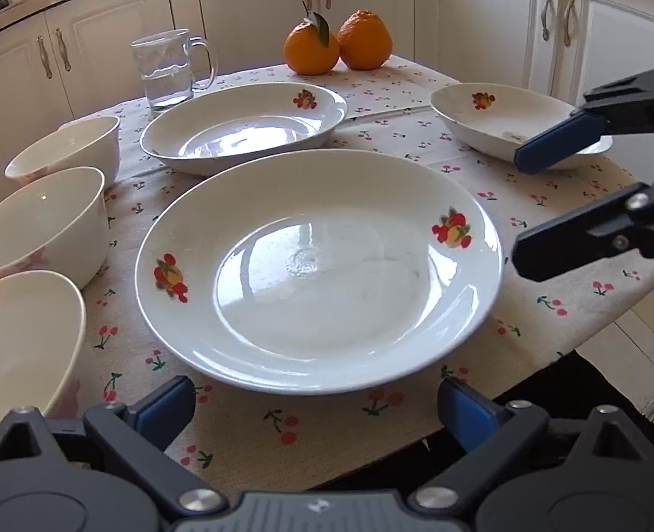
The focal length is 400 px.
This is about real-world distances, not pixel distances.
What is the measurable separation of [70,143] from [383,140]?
0.958 ft

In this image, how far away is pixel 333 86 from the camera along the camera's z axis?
48.1 cm

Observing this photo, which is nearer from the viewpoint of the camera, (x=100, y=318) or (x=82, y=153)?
(x=100, y=318)

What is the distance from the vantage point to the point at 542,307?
19.0 centimetres

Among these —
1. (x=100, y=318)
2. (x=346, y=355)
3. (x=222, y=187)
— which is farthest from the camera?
(x=222, y=187)

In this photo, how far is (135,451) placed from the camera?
0.07 metres

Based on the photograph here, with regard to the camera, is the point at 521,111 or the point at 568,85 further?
the point at 568,85

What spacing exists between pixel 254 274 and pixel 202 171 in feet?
0.38

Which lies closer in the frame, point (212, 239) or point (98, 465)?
point (98, 465)

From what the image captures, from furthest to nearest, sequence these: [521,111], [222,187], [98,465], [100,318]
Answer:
[521,111], [222,187], [100,318], [98,465]

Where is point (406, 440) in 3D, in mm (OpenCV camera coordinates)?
(31, 67, 143)

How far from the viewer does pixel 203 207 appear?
0.23 m

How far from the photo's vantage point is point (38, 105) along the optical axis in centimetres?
91.1

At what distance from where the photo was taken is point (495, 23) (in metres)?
0.95

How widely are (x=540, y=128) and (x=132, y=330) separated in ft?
1.35

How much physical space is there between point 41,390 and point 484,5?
1.30m

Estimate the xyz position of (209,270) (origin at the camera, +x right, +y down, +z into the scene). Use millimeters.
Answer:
(-64, 2, 213)

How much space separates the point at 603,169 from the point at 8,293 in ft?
1.50

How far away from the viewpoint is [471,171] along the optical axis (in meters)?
0.30

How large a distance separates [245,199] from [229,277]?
5.9cm

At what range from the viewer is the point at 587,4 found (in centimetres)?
65.3

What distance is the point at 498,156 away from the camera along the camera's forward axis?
0.30 meters

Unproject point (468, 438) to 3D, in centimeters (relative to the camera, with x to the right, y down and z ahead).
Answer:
(4.3, 5.2, 10.9)
